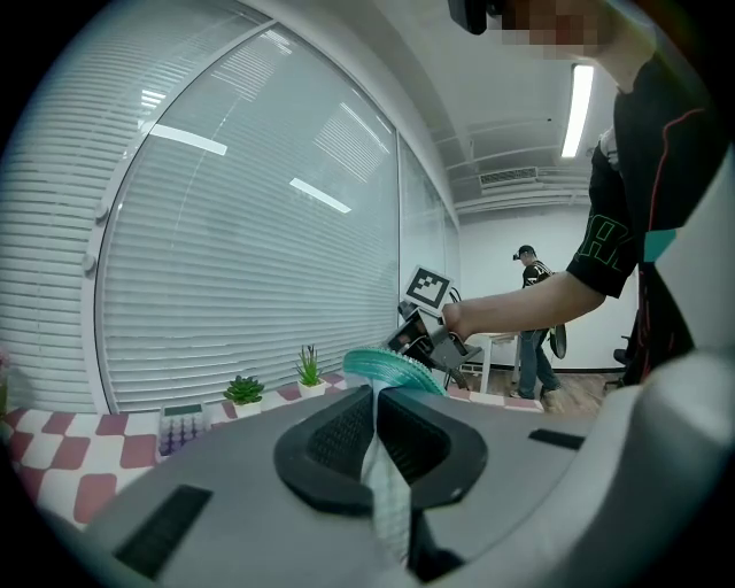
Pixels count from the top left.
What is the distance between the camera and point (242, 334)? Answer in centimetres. 37 centimetres
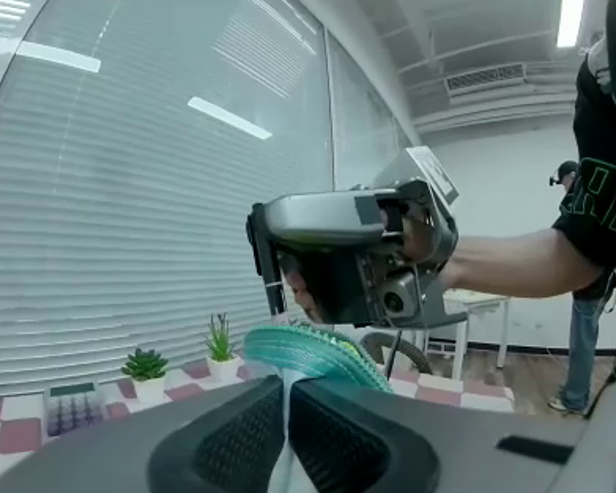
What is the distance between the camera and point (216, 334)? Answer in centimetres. 43 centimetres
